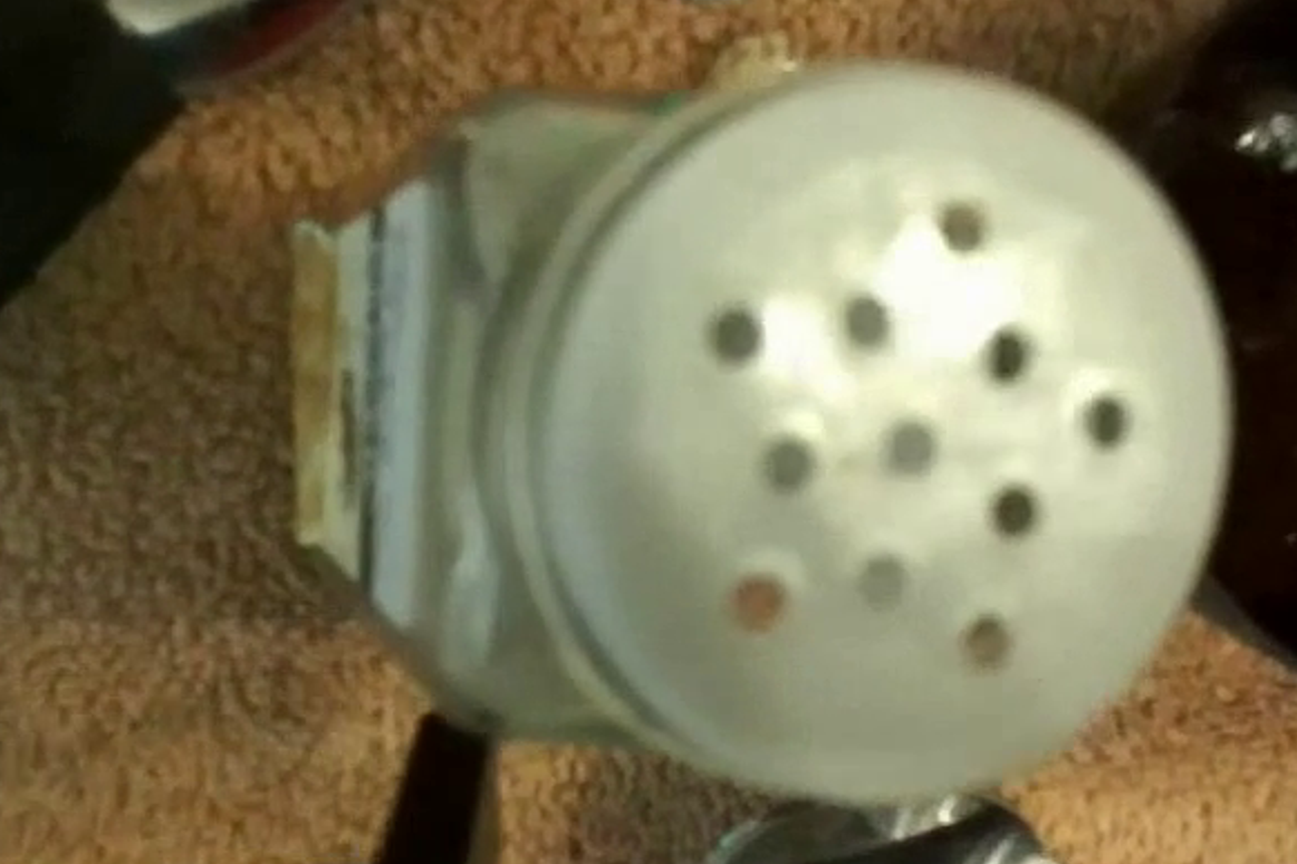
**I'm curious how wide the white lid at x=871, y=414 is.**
4.0 cm.

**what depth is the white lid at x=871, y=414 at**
8.6 cm.

